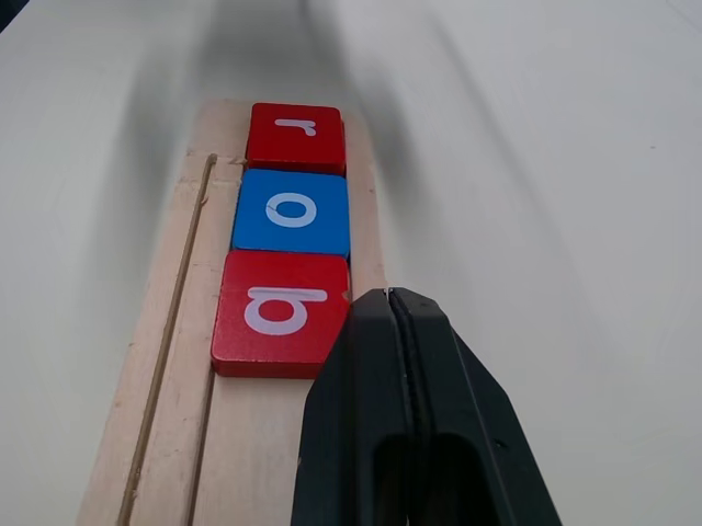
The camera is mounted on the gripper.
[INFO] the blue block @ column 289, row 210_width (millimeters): 31
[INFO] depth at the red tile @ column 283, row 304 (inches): 4.1
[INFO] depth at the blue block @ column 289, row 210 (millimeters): 122
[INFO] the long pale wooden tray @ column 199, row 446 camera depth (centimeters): 8.6
